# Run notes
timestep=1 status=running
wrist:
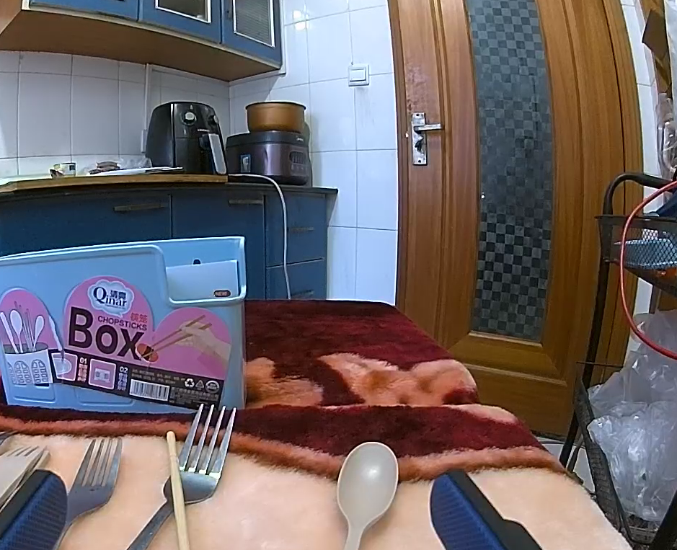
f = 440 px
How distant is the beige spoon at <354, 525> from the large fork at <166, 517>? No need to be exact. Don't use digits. eight centimetres
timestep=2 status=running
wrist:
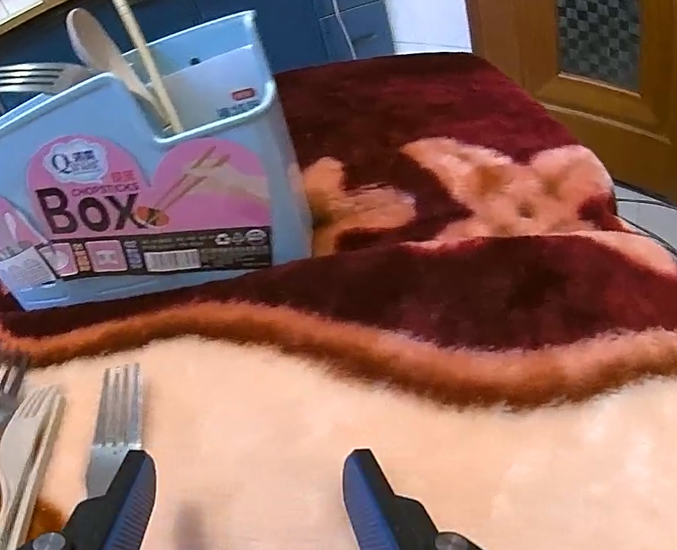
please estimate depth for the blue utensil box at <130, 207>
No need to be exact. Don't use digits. eighteen centimetres
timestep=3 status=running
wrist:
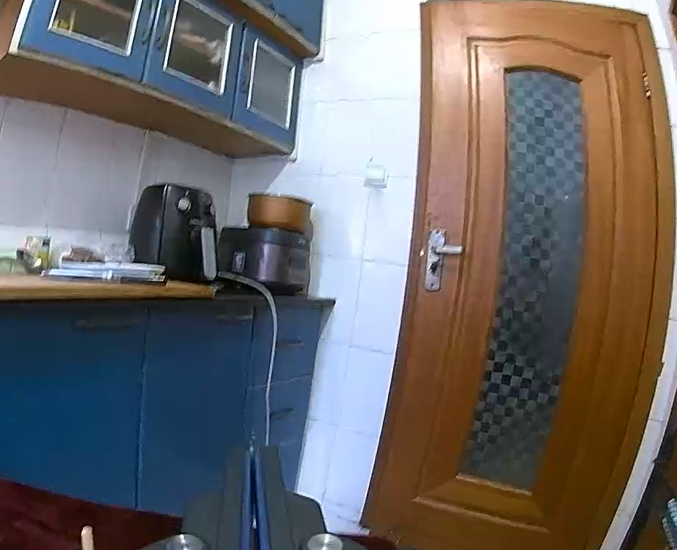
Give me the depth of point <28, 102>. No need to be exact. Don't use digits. ninety-eight centimetres
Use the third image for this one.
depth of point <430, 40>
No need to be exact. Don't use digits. one hundred thirty-six centimetres
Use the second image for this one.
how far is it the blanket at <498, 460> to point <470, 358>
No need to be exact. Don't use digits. four centimetres
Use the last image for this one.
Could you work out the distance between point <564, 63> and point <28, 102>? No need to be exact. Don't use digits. one hundred sixty-two centimetres
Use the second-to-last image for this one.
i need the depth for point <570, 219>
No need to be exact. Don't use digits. twenty-two centimetres
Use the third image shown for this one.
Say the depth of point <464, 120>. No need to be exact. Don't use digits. one hundred thirty centimetres
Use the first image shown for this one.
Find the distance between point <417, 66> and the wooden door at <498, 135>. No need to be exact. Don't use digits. thirty-five centimetres
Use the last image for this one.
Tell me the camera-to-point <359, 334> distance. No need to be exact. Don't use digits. one hundred fifty-one centimetres
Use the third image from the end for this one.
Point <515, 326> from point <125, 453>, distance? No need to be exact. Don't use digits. one hundred thirty-nine centimetres
